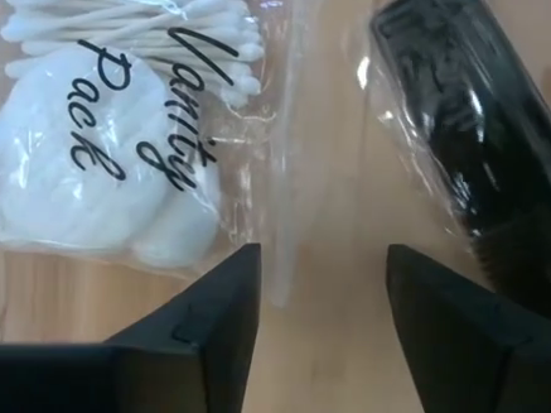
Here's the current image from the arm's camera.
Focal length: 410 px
**in the cam frame, jaws up or down toward the black comb at <527, 210>**
Up.

**Lateral offset direction of the black comb at <527, 210> relative to the TCP: left or right?**
Right.

